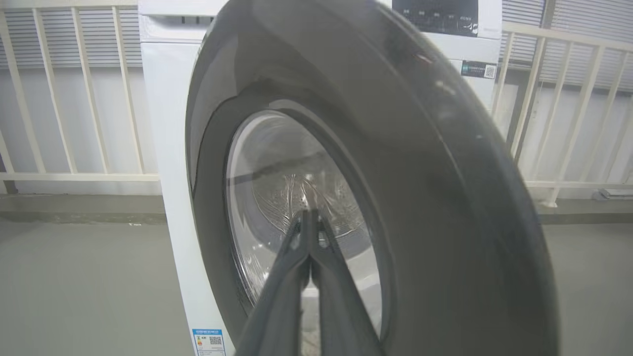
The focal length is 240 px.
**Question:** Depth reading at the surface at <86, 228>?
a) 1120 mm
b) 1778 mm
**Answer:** a)

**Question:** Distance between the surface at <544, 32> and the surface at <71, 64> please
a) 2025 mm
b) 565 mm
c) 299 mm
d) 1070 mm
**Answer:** a)

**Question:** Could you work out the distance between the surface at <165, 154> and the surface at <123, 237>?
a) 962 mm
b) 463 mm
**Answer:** a)

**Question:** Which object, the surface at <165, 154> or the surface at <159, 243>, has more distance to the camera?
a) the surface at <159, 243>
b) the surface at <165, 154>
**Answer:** a)

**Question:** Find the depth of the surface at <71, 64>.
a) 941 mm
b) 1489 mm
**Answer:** a)

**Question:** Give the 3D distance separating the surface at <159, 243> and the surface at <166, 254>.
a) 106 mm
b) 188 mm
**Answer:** a)

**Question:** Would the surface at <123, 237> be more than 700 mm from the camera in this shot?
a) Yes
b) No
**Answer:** a)

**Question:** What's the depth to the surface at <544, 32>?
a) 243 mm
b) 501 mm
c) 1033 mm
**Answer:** c)

